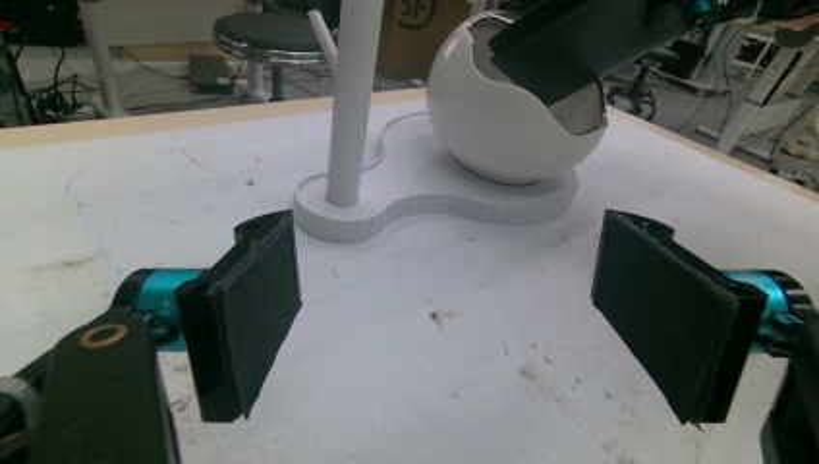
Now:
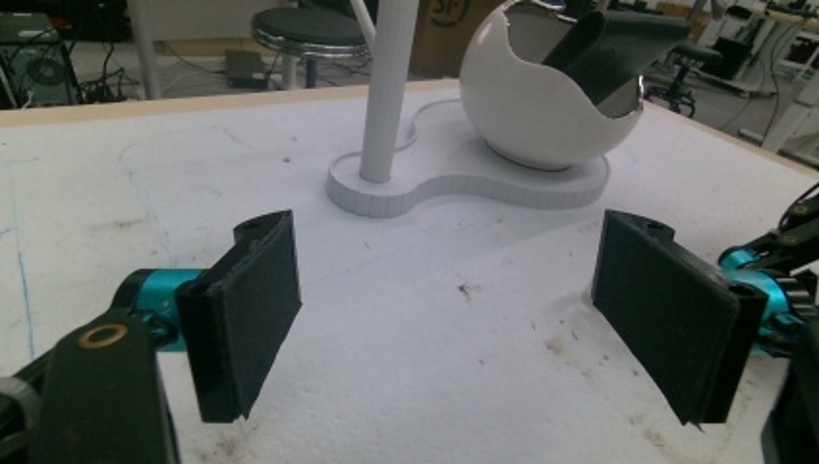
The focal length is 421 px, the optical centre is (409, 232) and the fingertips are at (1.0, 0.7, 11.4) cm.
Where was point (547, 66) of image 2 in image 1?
[513, 85]
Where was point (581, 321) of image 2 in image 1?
[553, 344]
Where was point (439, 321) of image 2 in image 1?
[411, 353]
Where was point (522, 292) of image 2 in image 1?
[494, 316]
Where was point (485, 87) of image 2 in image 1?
[452, 103]
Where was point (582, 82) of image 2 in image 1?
[547, 100]
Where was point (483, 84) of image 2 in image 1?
[450, 99]
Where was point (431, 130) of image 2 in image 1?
[399, 146]
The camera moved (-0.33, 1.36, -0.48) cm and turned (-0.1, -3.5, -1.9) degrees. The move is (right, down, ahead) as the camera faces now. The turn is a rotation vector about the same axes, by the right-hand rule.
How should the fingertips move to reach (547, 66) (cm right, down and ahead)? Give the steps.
Match in image 1: (513, 85)
Lens distortion: small
With the camera's turn undone = (513, 85) rotated by (0.1, 3.5, 1.9) degrees = (546, 86)
Disparity in y = 86 - 66 = 20 px
Pixels from centre = 86 - 232 = -146 px
Depth = (focal length · move down - pixels from centre · move ahead) / disparity = (421 · 1.36 - (-146) · (-0.48)) / 20 = (572.56 - 70.08) / 20 = 502.48 / 20 = 25.1 cm
Right of the camera = (x - centre x) · depth / focal length = (547 - 409) · 25.1 / 421 = 8.2 cm
Down from the camera = (y - centre y) · depth / focal length = (66 - 232) · 25.1 / 421 = -9.9 cm
Offset = (right, down, depth) - fingertips = (8.2, -9.9, 25.1) - (1.0, 0.7, 11.4) = (7.2, -10.6, 13.7) cm
Would closing now pinch that exact spot? no
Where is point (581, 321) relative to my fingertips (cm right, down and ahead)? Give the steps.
Match in image 1: (553, 344)
Lens distortion: small
With the camera's turn undone = (553, 344) rotated by (0.1, 3.5, 1.9) degrees = (578, 351)
Disparity in y = 351 - 321 = 30 px
Pixels from centre = 351 - 232 = 119 px
Depth = (focal length · move down - pixels from centre · move ahead) / disparity = (421 · 1.36 - 119 · (-0.48)) / 30 = (572.56 - (-57.12)) / 30 = 629.68 / 30 = 21.0 cm
Right of the camera = (x - centre x) · depth / focal length = (581 - 409) · 21.0 / 421 = 8.6 cm
Down from the camera = (y - centre y) · depth / focal length = (321 - 232) · 21.0 / 421 = 4.4 cm
Offset = (right, down, depth) - fingertips = (8.6, 4.4, 21.0) - (1.0, 0.7, 11.4) = (7.6, 3.7, 9.6) cm
Would closing now pinch that exact spot? no
